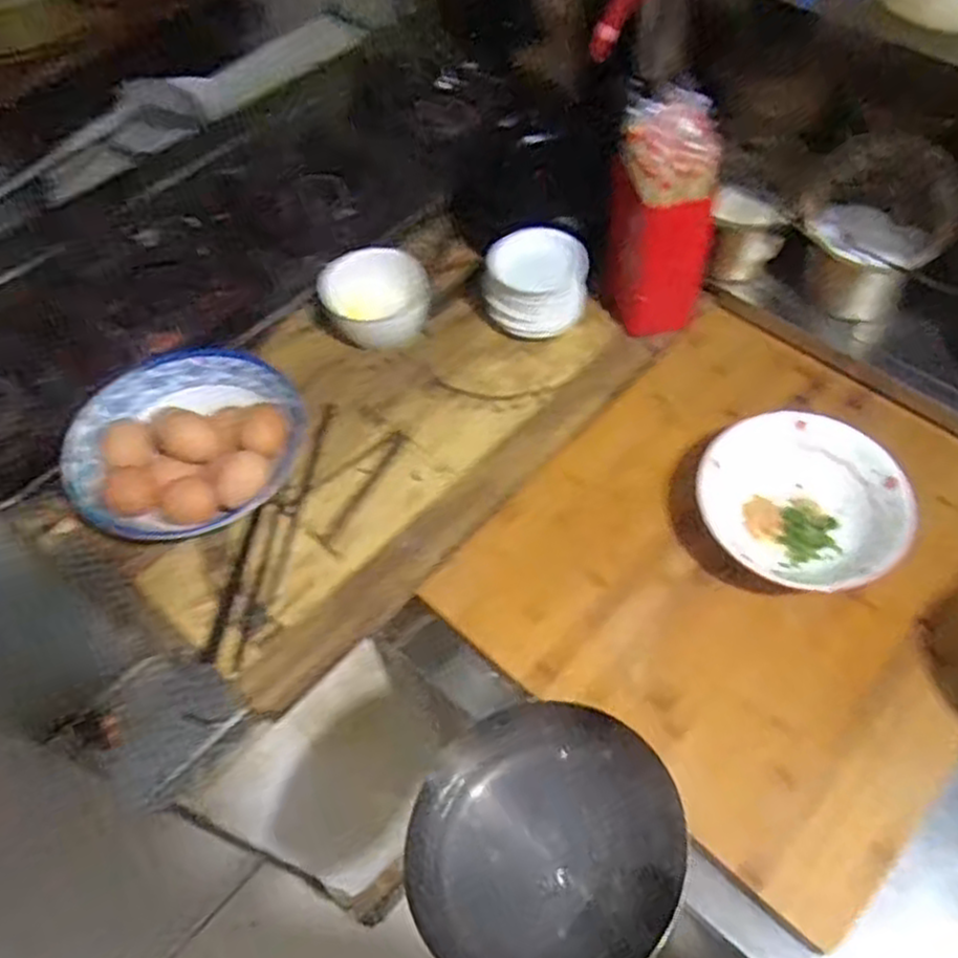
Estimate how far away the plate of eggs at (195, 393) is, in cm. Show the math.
Edges: (61, 443), (302, 441)
Physical size: about 22.0 cm
Size in the image = sqrt((302 - 61)^2 + (443 - 441)^2) = 241 px
Focal length: about 810 px
Distance from the camera = focal length * physical size / size in the image = 810 * 22.0 / 241 = 73.9 cm
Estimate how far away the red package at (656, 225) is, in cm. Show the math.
Edges: (676, 83), (648, 336)
Physical size: about 25.2 cm
Size in the image = sqrt((676 - 648)^2 + (336 - 83)^2) = 255 px
Distance from the camera = focal length * physical size / size in the image = 810 * 25.2 / 255 = 80.0 cm
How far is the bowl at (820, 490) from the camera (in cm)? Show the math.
Edges: (696, 501), (916, 501)
Physical size: about 20.1 cm
Size in the image = 916 - 696 = 220 px
Distance from the camera = focal length * physical size / size in the image = 810 * 20.1 / 220 = 74.0 cm
